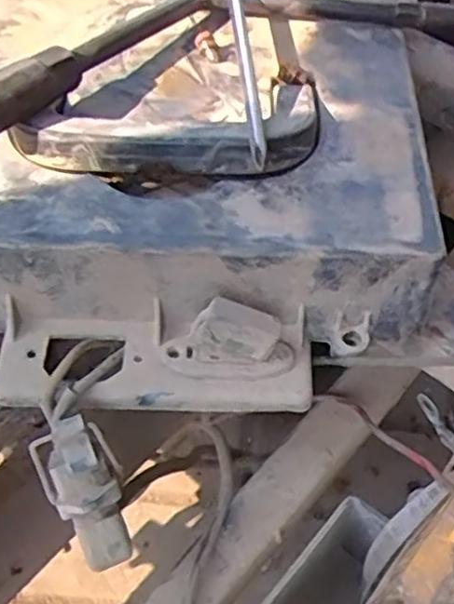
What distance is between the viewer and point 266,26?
329 mm

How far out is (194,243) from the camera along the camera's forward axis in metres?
0.243

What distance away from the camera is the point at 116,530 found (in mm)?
248

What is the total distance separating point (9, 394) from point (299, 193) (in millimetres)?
129

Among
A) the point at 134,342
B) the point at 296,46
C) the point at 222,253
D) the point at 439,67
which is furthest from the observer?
the point at 439,67

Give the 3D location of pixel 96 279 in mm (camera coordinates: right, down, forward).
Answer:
(-47, -8, 254)

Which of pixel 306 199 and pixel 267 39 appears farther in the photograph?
pixel 267 39

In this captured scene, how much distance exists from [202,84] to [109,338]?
0.115 metres

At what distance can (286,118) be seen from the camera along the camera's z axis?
0.270 m

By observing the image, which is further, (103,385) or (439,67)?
(439,67)

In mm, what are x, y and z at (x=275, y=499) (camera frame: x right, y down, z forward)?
(21, 87, 298)

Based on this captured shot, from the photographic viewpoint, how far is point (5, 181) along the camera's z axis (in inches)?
10.25

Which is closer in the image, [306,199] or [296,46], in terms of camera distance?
[306,199]

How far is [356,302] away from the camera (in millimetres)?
258

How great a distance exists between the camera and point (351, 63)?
30.8cm

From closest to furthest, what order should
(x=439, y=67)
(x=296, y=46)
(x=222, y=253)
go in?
(x=222, y=253) → (x=296, y=46) → (x=439, y=67)

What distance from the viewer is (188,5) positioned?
0.315 meters

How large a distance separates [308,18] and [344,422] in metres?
0.189

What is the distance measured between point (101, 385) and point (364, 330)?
10.2cm

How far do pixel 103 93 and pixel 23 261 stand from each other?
89mm

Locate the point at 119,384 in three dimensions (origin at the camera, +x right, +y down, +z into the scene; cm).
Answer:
(-3.9, 3.1, 25.6)

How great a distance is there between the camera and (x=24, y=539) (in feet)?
1.051
